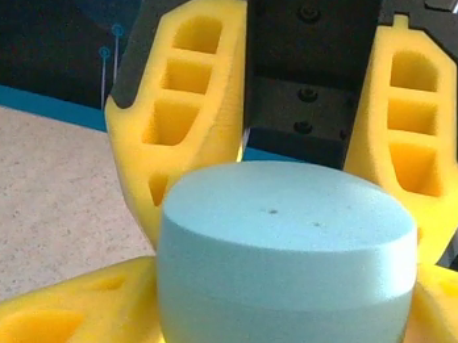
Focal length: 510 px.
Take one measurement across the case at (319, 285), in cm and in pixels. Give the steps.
Real span ≈ 3.7 cm
Edge pixels: (158, 285), (413, 285)
Span in pixels = 413 − 158 = 255 px
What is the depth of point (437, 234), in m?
0.101
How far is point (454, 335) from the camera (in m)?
0.064
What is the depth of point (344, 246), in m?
0.066
